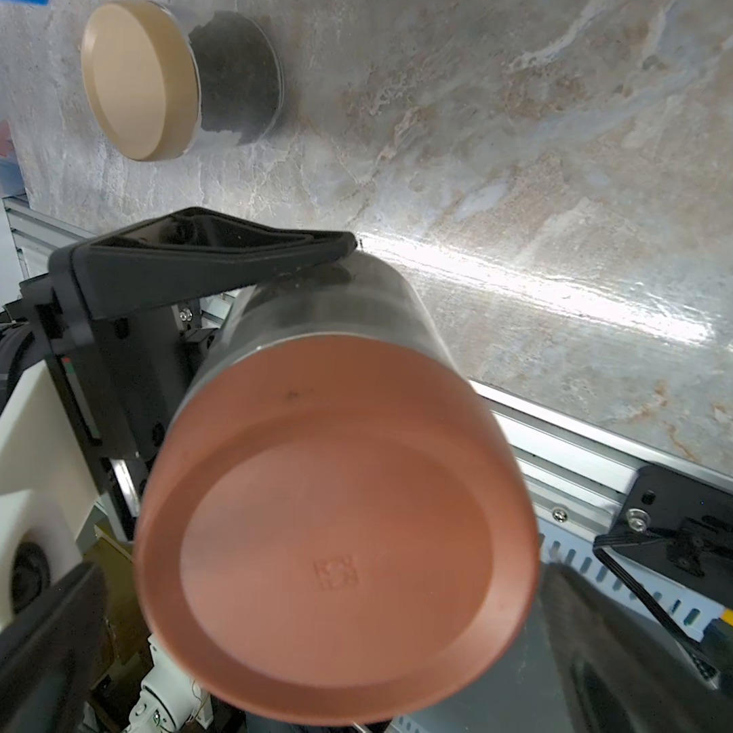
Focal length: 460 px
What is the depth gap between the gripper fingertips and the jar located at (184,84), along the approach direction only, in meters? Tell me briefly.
That'd be 0.233 m.

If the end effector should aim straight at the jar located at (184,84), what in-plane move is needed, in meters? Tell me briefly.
0.087 m to the left and 0.087 m up, roughly.

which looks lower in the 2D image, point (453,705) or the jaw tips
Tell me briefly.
Point (453,705) is lower in the 2D image.

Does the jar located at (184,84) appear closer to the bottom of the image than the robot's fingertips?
No.

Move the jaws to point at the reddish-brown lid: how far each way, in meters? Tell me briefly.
Move the gripper 0.001 m to the right and 0.017 m up.

